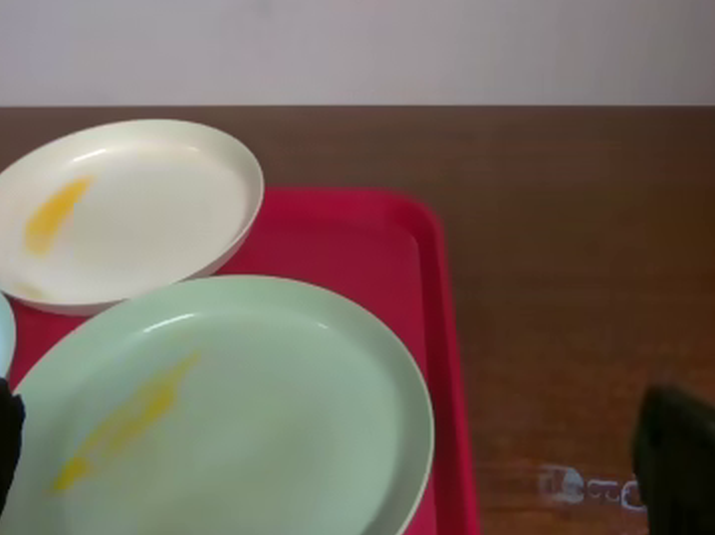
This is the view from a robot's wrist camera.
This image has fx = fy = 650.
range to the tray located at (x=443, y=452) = 27.5 centimetres
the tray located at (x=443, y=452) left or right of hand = right
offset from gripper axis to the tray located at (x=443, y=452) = right 5.1 centimetres / down 15.1 centimetres
